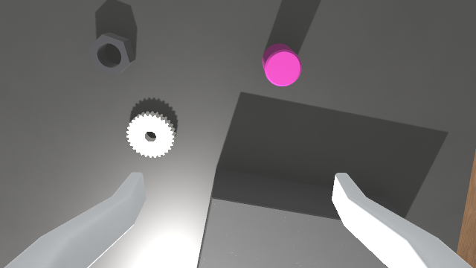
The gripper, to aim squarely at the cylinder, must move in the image up.
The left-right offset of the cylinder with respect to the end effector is 2.8cm to the right.
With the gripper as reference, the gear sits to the left.
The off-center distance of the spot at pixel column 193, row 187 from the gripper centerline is 4.1cm to the left.
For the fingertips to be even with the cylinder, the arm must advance 8.7cm.
